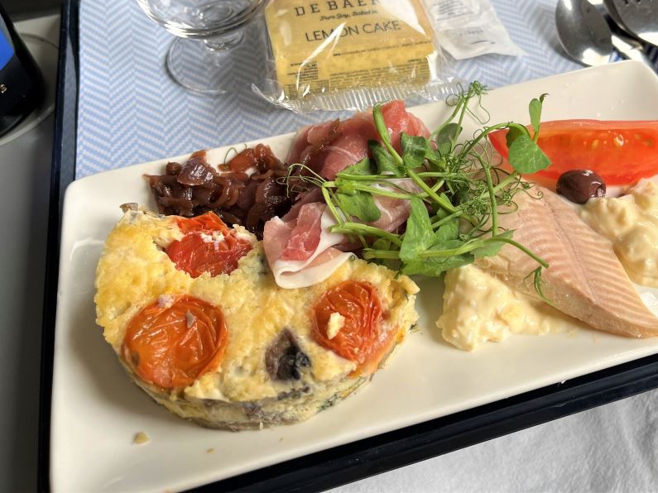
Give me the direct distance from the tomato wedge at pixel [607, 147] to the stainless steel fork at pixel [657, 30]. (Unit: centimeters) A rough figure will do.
About 10 centimeters
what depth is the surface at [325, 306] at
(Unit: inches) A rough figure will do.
About 12 inches
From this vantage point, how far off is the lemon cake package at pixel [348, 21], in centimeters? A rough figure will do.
About 41 centimeters
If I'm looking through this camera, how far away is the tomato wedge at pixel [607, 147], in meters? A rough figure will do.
About 0.36 meters
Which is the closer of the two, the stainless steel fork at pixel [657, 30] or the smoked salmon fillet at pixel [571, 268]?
The smoked salmon fillet
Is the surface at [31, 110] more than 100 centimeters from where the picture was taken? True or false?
False
